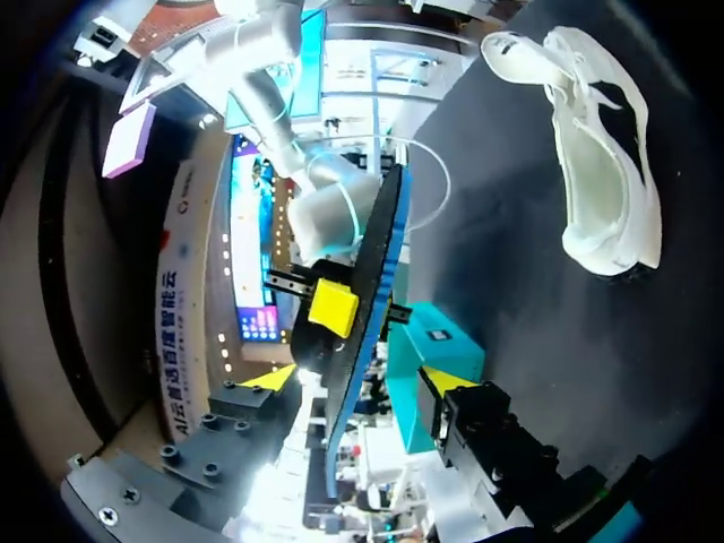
Query: Need the farther of the point at (494, 206) and the point at (436, 97) from the camera.
Result: point at (436, 97)
Query: Estimate the camera's range to the point at (269, 354). I need it in m. Leave out the unit.
Result: 6.62
Query: Which is closer to the camera if you compare the point at (476, 318) and the point at (214, 345)?
Result: point at (476, 318)
Query: Where along the depth axis is the point at (527, 277), counting from the camera? I need it in m. Leave out the unit.
Result: 0.31
Query: Give me the range from the camera to the point at (413, 80). I need it in m. Leave out the unit.
Result: 2.28
